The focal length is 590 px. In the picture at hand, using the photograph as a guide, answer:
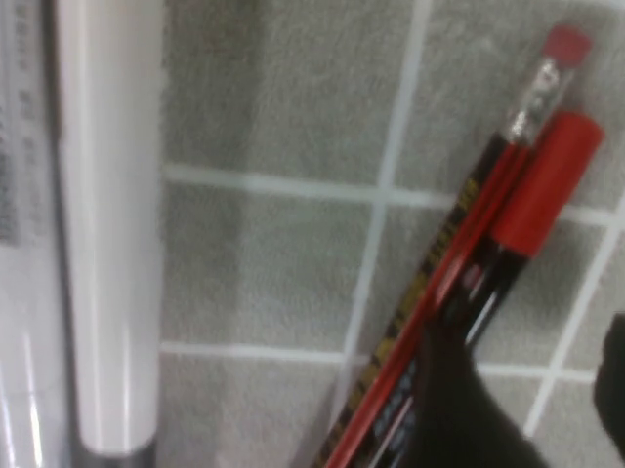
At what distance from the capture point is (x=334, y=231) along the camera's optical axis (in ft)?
0.398

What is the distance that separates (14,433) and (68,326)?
0.096 ft

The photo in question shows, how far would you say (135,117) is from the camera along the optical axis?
96mm

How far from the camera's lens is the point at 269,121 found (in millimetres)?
110

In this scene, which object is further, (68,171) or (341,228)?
(341,228)

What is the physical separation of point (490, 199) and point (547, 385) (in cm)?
5.9

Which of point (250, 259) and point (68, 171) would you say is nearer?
point (68, 171)

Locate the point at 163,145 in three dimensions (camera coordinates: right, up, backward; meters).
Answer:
(-0.027, 0.018, -0.111)

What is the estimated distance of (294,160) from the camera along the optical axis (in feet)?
0.373

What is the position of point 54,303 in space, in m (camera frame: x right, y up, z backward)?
(-0.047, -0.012, -0.110)

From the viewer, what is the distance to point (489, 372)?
5.58 inches

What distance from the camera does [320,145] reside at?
0.369 feet

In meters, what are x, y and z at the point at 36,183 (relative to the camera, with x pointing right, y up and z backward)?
(-0.045, 0.010, -0.100)

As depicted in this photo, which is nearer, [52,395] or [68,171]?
[68,171]

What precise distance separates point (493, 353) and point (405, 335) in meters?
0.027

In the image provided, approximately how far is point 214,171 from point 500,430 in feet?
0.222

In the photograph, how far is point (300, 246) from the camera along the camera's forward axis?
12.2 cm

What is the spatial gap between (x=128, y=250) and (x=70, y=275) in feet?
0.039

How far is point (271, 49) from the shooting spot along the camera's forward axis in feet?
0.341

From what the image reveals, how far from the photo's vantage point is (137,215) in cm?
10.4

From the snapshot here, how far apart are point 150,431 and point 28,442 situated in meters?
0.025
